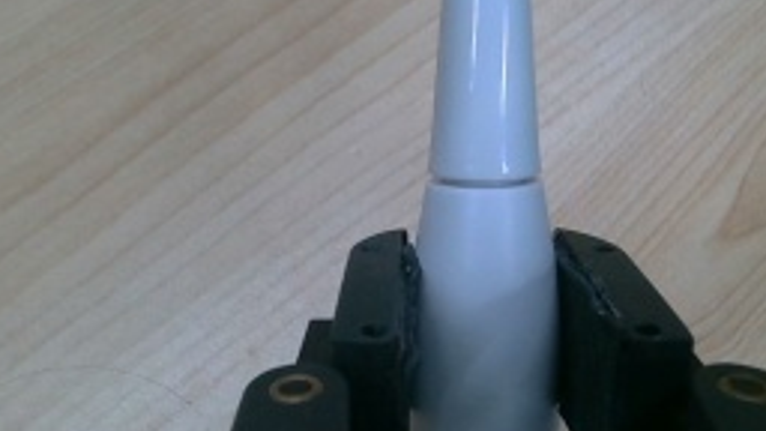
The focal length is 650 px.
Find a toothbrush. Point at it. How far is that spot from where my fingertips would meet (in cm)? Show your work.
Where the fingertips would meet: at (472, 285), depth ≈ 11.2 cm
Toothbrush: at (486, 423), depth ≈ 9.1 cm
Forward = object depth - fingertip depth = 9.1 - 11.2 = -2.1 cm
Right of the fingertips ≈ 0.0 cm
Down from the fingertips ≈ 1.8 cm
Total distance = √(forward² + right² + down²) = √((-2.1)² + 0.0² + 1.8²) = 2.8 cm
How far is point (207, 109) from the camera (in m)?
0.182
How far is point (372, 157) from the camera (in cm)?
18.0
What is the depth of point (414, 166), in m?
0.180
